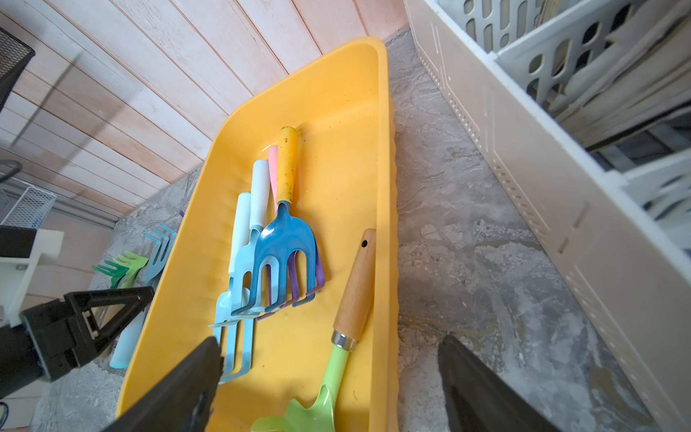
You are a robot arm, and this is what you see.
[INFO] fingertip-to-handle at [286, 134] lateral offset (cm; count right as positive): -6
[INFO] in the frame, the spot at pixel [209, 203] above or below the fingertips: above
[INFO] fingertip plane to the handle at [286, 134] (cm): 26
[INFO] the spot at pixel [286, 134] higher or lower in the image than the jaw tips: higher
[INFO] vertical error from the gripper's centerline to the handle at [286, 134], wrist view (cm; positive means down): -3
